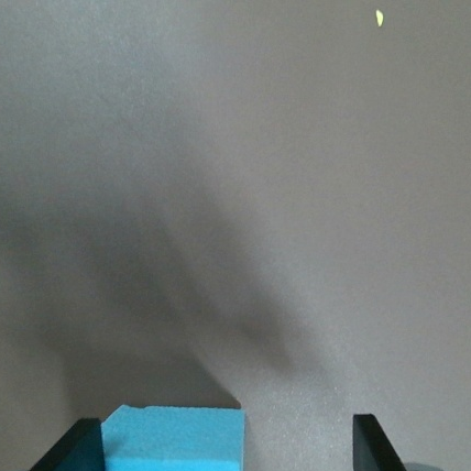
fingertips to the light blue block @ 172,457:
1 in
